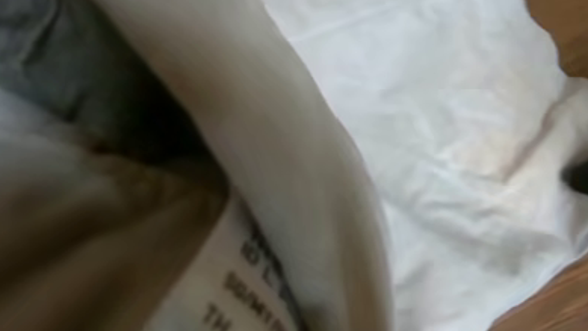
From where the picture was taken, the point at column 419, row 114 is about 13 in away.
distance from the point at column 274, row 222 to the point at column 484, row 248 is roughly 10 in
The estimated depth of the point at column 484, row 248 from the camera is 13 in.
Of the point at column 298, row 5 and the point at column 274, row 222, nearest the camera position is the point at column 274, row 222.
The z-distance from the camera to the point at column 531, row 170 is 13 in.
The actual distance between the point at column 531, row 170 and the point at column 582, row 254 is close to 3 in.
